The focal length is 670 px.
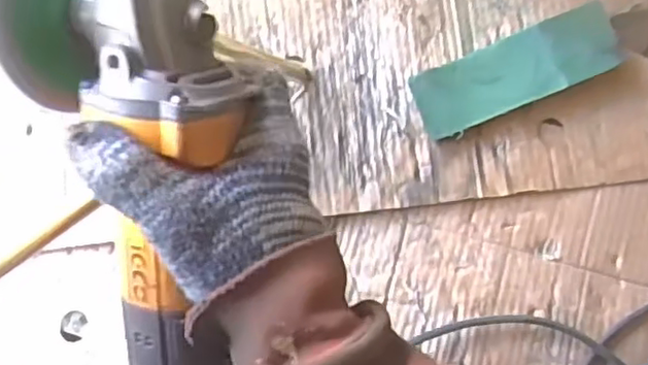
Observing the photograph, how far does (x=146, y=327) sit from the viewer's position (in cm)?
34.9

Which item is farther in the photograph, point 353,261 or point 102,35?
point 353,261

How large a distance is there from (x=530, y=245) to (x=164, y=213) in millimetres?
356

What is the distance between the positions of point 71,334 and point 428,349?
30.1 centimetres

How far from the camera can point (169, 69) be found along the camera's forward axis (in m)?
0.31

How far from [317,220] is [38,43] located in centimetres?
15.9

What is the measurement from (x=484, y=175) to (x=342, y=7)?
0.629 ft

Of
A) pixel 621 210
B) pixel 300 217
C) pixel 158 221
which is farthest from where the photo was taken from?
pixel 621 210

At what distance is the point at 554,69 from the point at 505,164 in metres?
0.09

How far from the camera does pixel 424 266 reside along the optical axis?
559mm

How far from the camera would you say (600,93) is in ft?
1.78

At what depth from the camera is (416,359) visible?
12.57 inches

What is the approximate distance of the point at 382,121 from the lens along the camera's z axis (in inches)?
22.57

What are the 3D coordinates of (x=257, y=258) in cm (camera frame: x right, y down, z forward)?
(-3.0, 3.4, 30.2)

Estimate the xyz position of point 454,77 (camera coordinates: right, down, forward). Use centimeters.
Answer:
(10.9, -8.6, 54.8)

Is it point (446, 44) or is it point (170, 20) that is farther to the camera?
point (446, 44)

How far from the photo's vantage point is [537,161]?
54.4 centimetres

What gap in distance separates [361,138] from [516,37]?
0.507ft

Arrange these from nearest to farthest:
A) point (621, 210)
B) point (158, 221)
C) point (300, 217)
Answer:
point (158, 221), point (300, 217), point (621, 210)

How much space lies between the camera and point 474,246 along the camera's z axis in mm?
557

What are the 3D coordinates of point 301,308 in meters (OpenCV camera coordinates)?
(-0.010, 0.056, 0.298)

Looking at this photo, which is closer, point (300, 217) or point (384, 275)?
point (300, 217)

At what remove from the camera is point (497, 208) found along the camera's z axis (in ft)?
1.83
